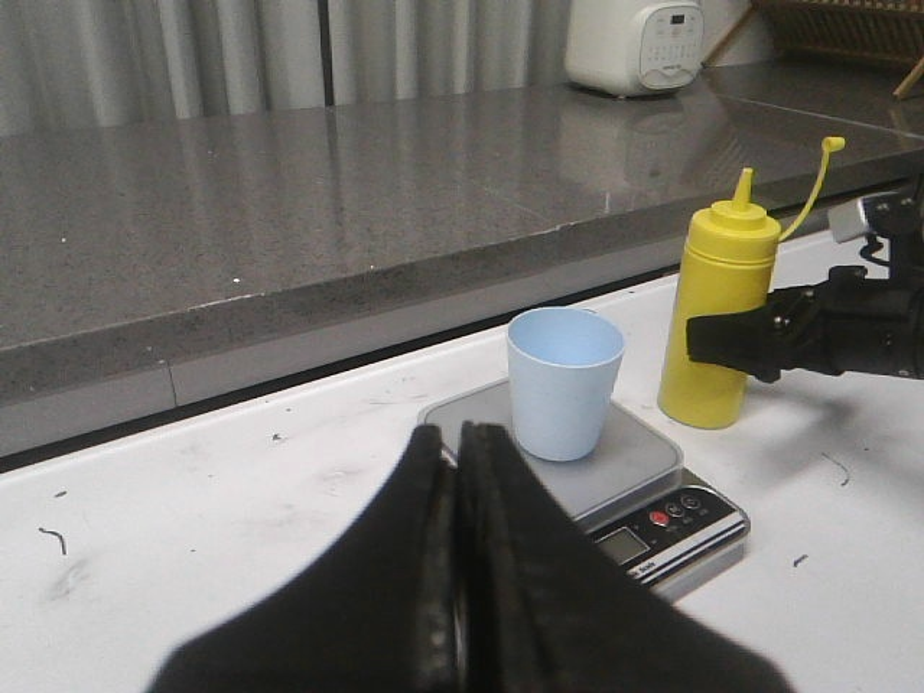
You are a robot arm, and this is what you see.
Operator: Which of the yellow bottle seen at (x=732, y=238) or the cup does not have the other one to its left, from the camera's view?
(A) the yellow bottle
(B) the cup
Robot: B
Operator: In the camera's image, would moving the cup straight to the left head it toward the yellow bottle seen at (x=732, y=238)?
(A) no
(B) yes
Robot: A
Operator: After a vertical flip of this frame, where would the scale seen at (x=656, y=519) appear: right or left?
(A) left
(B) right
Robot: B
